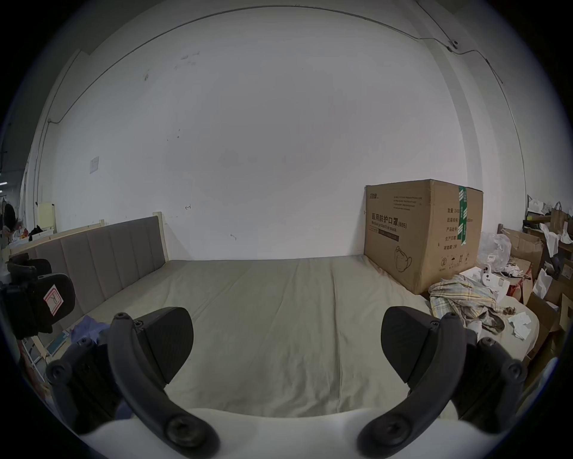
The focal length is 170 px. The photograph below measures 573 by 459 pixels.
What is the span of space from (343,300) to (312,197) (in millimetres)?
682

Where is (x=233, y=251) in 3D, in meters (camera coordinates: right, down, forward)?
(-0.365, 0.151, 1.129)

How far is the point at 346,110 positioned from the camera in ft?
3.163

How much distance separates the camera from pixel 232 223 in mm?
1096

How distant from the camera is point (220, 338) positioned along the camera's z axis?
1.385 feet

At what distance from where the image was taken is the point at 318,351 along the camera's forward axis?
37.5 centimetres

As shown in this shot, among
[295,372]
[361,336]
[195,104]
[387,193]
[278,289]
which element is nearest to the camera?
[295,372]

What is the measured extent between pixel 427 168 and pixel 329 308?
140.0cm

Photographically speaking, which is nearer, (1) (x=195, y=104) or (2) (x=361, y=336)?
(2) (x=361, y=336)

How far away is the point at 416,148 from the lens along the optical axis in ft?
3.325

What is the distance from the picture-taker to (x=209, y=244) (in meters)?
1.115

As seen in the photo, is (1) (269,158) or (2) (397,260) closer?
(2) (397,260)

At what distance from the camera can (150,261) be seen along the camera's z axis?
2.908 feet

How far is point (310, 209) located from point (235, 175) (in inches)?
21.21

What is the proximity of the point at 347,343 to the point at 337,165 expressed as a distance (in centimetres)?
101.3

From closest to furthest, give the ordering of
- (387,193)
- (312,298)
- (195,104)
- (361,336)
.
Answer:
(361,336) → (312,298) → (387,193) → (195,104)

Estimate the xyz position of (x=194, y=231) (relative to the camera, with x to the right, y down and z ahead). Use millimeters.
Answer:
(-651, 9, 1094)

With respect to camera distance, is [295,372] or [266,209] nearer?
[295,372]

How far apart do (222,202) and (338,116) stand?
100.3cm

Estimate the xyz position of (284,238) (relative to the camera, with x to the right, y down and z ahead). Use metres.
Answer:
(-0.014, 0.056, 1.125)

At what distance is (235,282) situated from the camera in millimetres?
796

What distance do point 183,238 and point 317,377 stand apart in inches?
46.83

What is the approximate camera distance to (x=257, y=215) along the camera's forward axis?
109.4 centimetres
